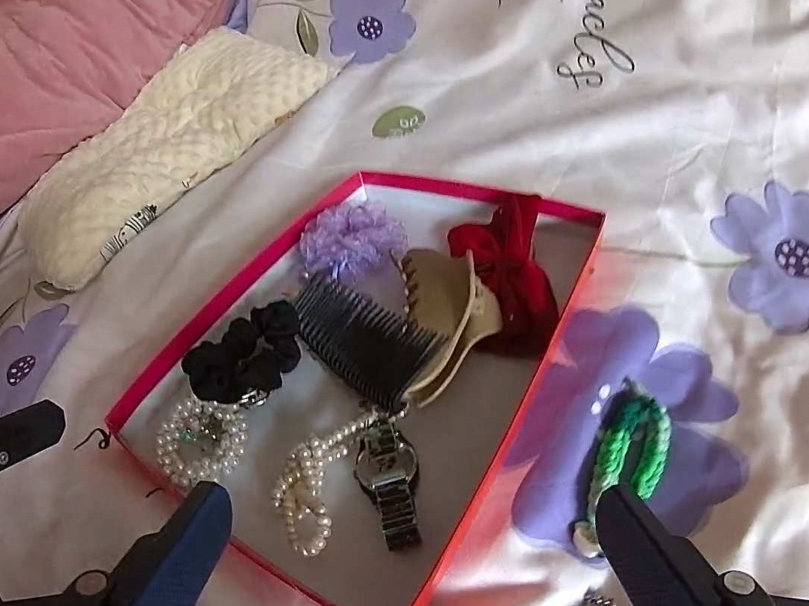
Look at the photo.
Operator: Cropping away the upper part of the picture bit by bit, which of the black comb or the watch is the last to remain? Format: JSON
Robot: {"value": "the watch"}
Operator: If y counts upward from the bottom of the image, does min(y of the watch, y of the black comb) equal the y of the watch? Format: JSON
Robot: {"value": "yes"}
